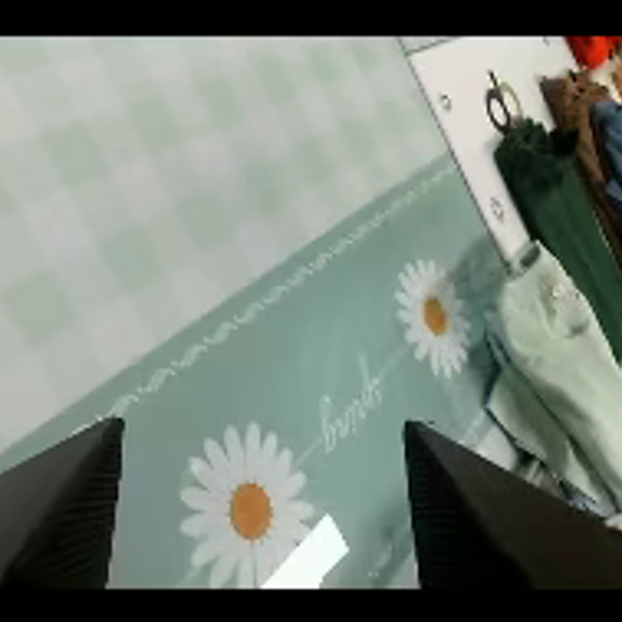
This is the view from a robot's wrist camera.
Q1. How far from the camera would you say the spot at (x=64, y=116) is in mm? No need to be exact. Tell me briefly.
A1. Looks like 501 mm.

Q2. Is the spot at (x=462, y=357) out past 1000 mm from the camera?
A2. nope

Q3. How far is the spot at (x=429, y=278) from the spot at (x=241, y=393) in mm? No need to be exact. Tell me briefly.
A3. It's about 295 mm.

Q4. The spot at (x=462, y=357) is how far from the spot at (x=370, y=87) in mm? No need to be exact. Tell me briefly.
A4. ~283 mm

